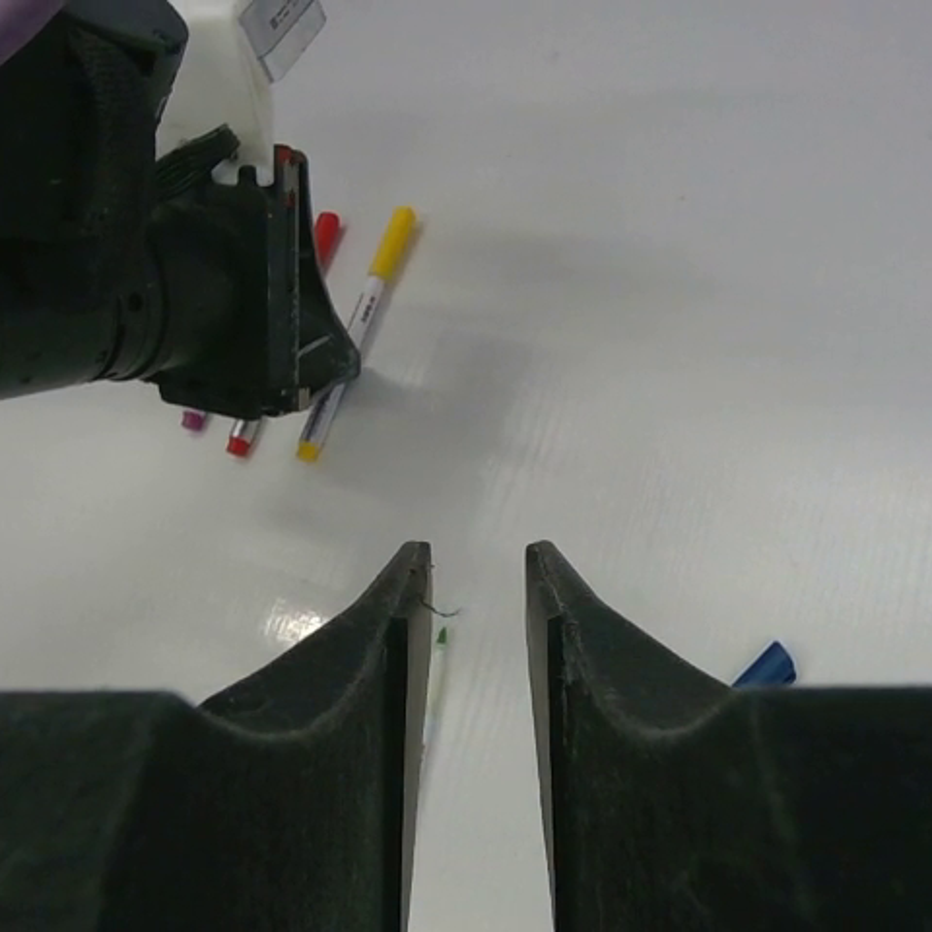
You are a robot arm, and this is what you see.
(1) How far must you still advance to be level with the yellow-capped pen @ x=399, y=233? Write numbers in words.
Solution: Two hundred sixty-five millimetres
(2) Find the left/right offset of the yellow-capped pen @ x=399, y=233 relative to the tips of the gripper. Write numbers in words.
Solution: Forty-two millimetres left
